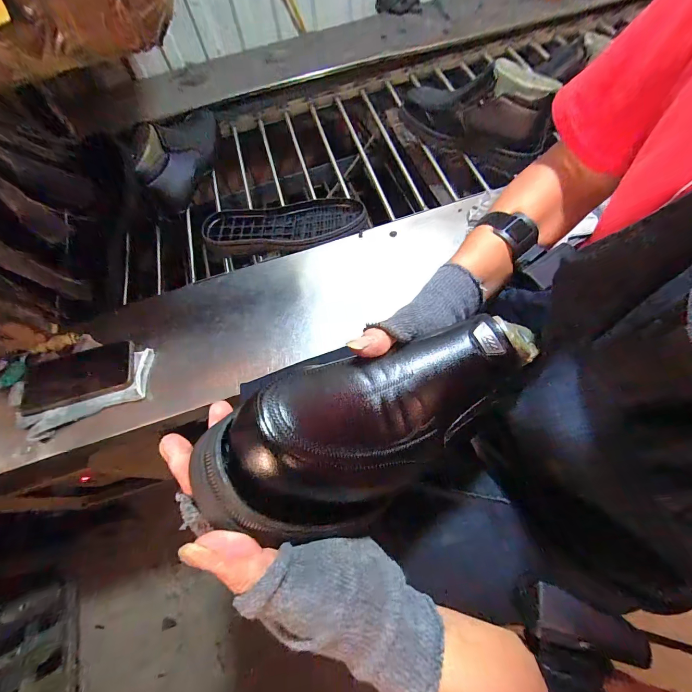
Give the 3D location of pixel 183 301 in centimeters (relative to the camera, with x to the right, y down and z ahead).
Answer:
(-27.0, -7.3, 54.9)

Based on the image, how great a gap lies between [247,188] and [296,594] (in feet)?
3.203

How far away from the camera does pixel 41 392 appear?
1.600 ft

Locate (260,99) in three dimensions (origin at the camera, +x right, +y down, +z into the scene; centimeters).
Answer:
(-19.1, -54.8, 73.3)

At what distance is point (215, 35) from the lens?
812mm

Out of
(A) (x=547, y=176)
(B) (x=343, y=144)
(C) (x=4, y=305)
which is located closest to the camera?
(A) (x=547, y=176)

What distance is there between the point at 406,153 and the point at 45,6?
0.718 m

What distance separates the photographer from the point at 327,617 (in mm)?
172

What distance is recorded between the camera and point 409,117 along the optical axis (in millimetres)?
644

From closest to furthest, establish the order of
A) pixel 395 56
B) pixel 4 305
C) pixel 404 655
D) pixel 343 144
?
pixel 404 655
pixel 4 305
pixel 395 56
pixel 343 144

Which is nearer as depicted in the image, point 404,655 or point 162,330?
point 404,655

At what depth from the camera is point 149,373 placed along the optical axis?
1.612 ft

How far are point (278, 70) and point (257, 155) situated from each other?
0.199 m

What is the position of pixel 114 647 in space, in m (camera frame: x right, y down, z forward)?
(-0.650, 0.848, 0.926)

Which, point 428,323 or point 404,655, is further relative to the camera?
point 428,323

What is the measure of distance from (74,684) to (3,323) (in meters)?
0.995

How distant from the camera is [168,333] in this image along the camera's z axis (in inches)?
20.84

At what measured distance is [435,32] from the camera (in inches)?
30.10

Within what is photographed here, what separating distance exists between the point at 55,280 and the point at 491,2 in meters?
1.114

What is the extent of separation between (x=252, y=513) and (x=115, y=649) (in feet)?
4.034

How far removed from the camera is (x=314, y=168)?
0.943 m

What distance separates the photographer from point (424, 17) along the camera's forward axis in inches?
30.82
